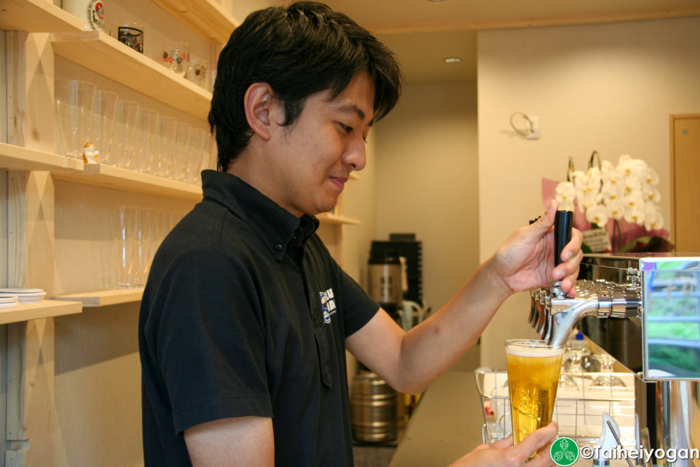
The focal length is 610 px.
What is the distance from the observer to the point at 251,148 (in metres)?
1.05

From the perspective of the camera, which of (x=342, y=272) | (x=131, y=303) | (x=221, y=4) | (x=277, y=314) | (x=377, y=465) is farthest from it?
(x=377, y=465)

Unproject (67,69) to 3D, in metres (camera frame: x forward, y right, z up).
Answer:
(1.56, -0.72, 0.42)

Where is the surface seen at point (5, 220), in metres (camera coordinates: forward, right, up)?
(1.32, -0.74, 0.03)

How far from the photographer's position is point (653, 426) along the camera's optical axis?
2.82 feet

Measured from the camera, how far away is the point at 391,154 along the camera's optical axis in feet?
19.7

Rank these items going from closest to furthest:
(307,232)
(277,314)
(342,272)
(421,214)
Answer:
(277,314)
(307,232)
(342,272)
(421,214)

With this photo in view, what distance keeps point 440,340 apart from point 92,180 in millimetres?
960

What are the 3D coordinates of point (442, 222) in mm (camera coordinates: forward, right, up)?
(5922, 900, 106)

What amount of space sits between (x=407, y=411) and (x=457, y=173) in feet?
7.60

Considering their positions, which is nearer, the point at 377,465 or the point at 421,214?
the point at 377,465

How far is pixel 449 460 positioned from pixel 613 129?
10.6 feet

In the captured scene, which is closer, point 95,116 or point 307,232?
point 307,232

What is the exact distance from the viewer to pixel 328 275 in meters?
1.25

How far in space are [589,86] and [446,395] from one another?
2.73 m

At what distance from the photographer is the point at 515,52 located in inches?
161

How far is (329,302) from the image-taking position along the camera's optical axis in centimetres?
114

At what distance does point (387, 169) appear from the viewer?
6023 millimetres

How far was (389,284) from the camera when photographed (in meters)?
5.05

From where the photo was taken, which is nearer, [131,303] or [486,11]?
[131,303]

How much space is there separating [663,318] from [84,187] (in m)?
1.42

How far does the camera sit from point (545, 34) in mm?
4059

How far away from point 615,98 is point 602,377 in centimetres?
299
